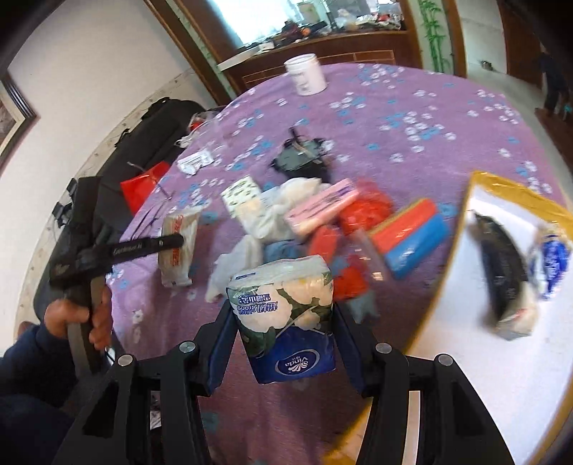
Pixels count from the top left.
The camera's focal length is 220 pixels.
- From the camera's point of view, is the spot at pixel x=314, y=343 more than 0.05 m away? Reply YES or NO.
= YES
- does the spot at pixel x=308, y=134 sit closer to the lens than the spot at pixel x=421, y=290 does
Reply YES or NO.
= NO
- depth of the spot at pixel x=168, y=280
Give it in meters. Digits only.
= 0.266
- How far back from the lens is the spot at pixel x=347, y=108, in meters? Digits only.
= 0.381
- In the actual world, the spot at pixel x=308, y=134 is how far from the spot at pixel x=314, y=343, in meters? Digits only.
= 0.369
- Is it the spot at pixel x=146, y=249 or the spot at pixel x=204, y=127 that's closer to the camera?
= spot at pixel x=146, y=249
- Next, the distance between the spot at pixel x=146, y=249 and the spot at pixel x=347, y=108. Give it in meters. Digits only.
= 0.444
